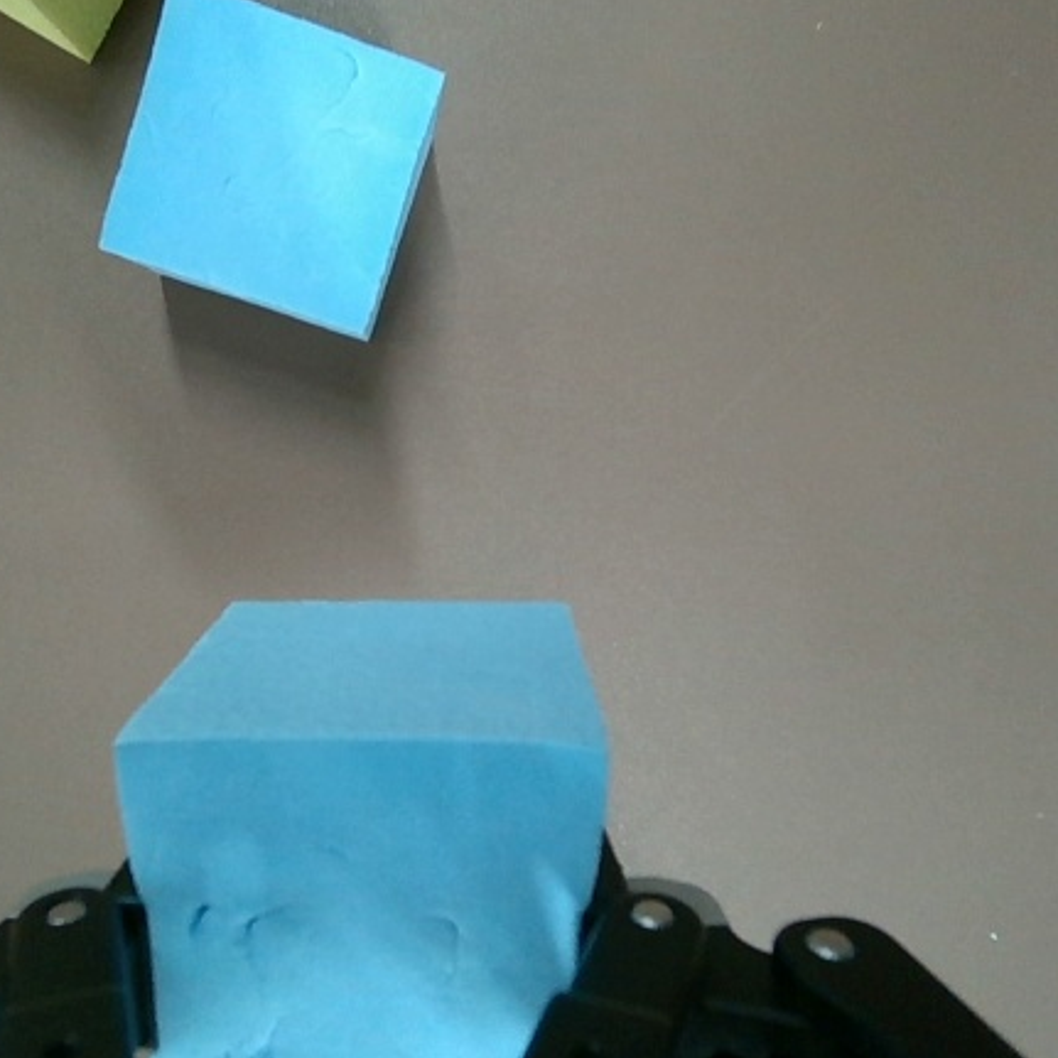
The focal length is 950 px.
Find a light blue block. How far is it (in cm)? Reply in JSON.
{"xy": [364, 784], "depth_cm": 11.4}
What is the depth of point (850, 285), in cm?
27.6
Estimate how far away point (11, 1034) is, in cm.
8.9
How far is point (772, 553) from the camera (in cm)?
28.6
